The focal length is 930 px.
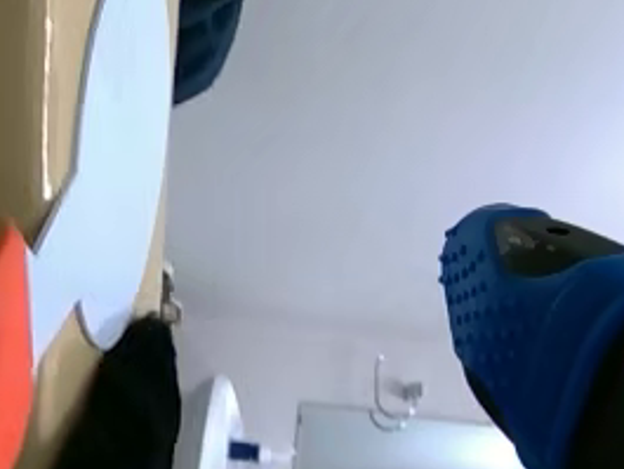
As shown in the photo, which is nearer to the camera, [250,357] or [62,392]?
[62,392]

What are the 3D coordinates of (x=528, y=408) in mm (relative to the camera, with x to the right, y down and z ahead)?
(22, 18, 99)

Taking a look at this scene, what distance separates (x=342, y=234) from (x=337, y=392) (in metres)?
0.619

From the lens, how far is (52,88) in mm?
114

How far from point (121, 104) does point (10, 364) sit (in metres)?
0.050

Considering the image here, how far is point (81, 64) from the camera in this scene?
0.407ft

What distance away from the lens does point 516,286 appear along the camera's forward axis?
101mm

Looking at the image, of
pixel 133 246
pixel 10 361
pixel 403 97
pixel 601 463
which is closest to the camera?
pixel 601 463

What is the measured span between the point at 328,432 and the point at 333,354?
213 millimetres

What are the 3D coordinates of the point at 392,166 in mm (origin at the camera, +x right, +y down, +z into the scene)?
(140, -126, 1740)

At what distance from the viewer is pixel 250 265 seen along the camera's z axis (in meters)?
2.188

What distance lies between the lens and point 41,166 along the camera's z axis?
11.5 cm

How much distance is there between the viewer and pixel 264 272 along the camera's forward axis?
7.241ft

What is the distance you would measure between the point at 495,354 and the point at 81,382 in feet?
0.220

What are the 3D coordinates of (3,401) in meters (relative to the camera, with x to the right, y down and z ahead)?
(-0.040, 0.022, 0.116)

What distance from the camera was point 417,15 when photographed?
1.372 m

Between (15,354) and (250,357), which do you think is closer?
(15,354)

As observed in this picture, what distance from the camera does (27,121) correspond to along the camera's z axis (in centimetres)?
11.3

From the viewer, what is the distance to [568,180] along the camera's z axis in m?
1.724

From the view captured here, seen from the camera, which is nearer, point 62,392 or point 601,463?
point 601,463

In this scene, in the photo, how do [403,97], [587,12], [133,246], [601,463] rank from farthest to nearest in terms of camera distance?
1. [403,97]
2. [587,12]
3. [133,246]
4. [601,463]

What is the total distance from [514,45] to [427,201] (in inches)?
19.04

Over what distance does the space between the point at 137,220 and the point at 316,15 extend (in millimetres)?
1263
